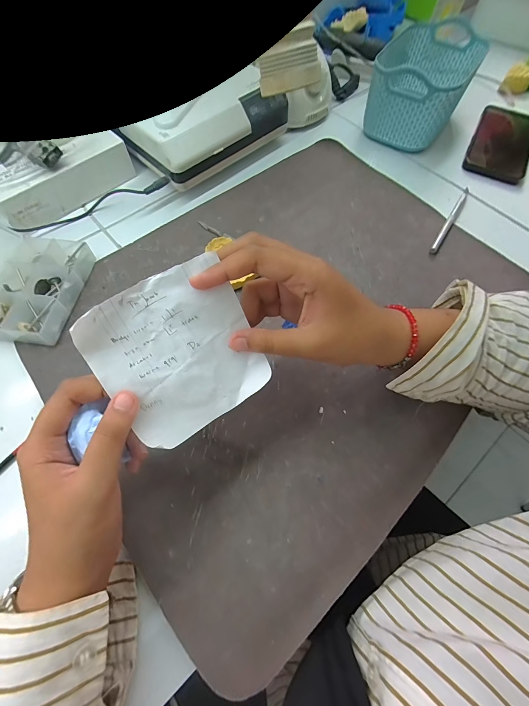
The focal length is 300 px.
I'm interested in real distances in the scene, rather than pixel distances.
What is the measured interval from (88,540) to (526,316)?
337 mm

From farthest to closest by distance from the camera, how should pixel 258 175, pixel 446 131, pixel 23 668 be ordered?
1. pixel 446 131
2. pixel 258 175
3. pixel 23 668

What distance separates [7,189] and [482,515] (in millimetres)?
1414

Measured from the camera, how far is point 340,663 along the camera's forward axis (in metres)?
0.198

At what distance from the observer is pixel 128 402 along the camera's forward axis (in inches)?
7.21

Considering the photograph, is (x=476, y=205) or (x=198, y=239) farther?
(x=476, y=205)

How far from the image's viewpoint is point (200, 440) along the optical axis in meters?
0.262

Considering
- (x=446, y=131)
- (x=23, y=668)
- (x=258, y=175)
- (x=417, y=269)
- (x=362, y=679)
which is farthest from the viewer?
(x=446, y=131)

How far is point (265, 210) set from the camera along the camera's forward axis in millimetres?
383

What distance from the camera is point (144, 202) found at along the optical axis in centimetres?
38.7

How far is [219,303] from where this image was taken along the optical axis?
20.4 cm

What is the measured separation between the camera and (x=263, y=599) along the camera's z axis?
0.715 feet

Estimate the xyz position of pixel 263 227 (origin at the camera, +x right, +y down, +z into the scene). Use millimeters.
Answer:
(-1, -153, 372)

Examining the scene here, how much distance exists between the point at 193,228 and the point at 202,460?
0.876 ft

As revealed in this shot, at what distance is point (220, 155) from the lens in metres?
0.377

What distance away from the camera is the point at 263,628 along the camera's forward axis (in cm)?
21.1

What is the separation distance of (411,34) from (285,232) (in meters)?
0.360

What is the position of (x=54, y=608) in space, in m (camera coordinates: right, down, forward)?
(-0.110, 0.133, 0.156)

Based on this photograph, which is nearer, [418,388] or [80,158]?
[418,388]

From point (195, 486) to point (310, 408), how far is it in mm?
119

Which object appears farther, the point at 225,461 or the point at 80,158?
the point at 80,158

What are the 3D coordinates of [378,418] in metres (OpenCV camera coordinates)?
(0.103, 0.060, 0.274)

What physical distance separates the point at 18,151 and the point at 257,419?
0.404 meters
